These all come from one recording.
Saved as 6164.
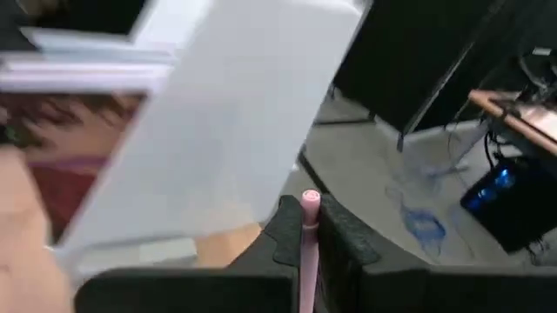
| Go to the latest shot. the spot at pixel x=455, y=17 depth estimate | 80.7 inches |
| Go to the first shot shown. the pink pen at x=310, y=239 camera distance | 3.8 inches |
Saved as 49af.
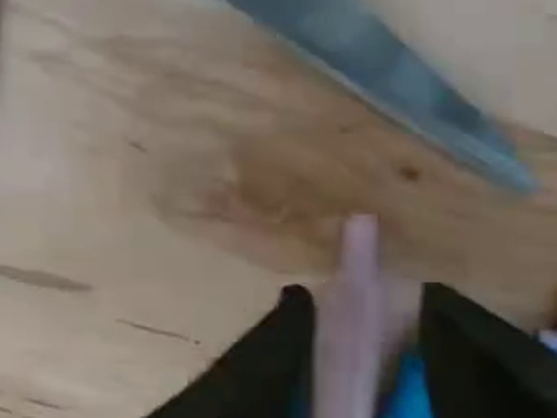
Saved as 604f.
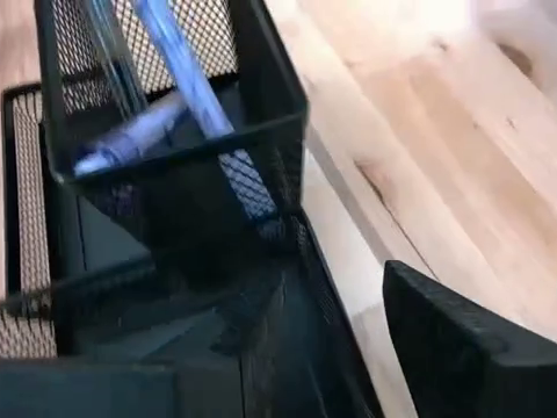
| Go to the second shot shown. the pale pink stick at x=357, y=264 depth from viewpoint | 4.8 inches |
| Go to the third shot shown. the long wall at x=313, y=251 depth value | 6.5 inches |
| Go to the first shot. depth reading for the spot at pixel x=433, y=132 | 114.9 inches |
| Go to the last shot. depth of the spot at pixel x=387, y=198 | 7.0 inches |
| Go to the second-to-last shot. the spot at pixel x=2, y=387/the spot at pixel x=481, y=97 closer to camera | the spot at pixel x=481, y=97 |
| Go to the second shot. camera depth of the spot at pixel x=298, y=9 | 4.1 inches |
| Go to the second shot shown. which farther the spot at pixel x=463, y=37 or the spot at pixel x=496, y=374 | the spot at pixel x=463, y=37 |
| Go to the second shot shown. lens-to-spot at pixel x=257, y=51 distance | 4.4 inches |
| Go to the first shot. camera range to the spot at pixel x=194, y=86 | 8.2 inches |
